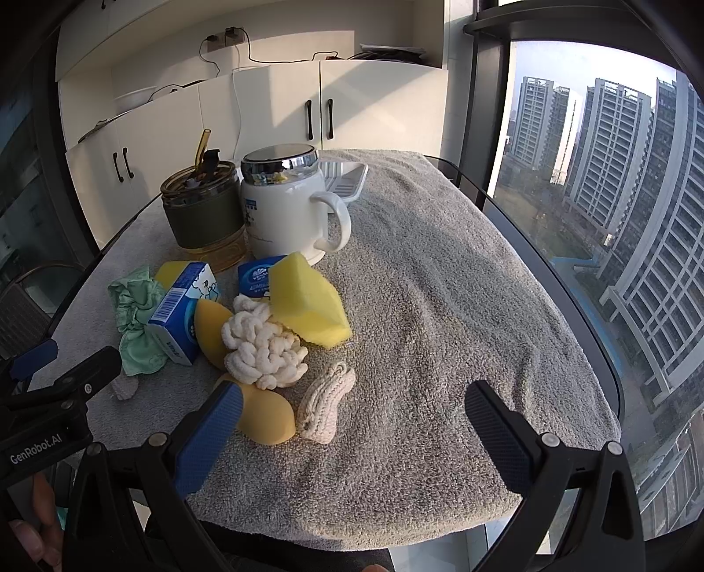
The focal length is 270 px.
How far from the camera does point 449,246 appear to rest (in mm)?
317

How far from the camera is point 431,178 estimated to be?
501mm

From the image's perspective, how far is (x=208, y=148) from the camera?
0.68 metres

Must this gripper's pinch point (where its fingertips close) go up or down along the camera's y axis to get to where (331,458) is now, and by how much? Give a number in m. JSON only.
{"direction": "down", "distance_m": 0.061}

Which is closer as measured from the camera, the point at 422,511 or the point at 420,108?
the point at 422,511

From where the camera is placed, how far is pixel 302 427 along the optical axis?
14.7cm

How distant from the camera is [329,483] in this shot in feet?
0.46

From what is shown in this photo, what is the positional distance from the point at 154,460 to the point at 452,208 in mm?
460

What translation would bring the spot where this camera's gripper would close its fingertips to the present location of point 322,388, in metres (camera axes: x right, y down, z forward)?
(-0.020, 0.015, 0.032)

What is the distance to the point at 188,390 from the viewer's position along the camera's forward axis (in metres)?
0.18

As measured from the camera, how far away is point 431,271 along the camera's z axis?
27.6 cm

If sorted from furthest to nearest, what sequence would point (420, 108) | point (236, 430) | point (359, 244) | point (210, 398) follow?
point (420, 108) → point (359, 244) → point (236, 430) → point (210, 398)

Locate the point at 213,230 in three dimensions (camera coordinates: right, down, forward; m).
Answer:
(-0.140, -0.076, 0.238)

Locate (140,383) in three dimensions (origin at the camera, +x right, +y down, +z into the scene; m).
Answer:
(-0.189, 0.070, 0.178)

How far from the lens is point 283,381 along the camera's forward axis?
0.16 m

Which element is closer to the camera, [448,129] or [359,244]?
[359,244]

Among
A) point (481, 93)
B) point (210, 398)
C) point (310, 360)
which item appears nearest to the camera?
point (210, 398)

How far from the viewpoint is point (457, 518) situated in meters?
0.12

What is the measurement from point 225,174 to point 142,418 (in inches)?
9.43

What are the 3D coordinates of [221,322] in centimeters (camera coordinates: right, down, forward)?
(-9.7, 1.2, 18.1)

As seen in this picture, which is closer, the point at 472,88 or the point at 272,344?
the point at 272,344

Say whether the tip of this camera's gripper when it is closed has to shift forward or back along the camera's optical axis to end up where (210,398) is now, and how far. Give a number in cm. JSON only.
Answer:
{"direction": "back", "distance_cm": 4.0}

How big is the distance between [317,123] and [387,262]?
64.4cm

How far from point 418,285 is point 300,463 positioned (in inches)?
7.66

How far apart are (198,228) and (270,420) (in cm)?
19.7

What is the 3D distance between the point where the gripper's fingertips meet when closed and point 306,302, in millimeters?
59

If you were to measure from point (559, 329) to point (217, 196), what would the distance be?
0.37 m
